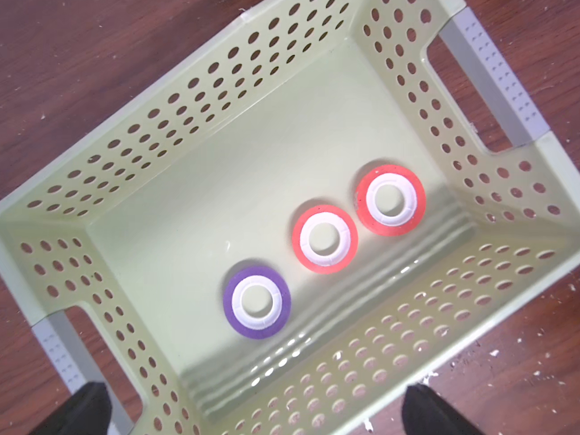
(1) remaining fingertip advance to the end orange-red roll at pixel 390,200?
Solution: Around 16.7 cm.
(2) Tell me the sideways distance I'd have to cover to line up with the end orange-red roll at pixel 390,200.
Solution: Right by 11.0 cm.
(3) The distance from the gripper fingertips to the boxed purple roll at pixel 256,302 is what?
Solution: Around 15.4 cm.
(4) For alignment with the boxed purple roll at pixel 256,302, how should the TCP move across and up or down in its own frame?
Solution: Left by 0.1 cm; down by 8.2 cm.
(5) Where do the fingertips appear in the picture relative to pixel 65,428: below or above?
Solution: Above.
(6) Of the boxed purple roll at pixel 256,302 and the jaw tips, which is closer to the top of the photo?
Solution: The boxed purple roll at pixel 256,302.
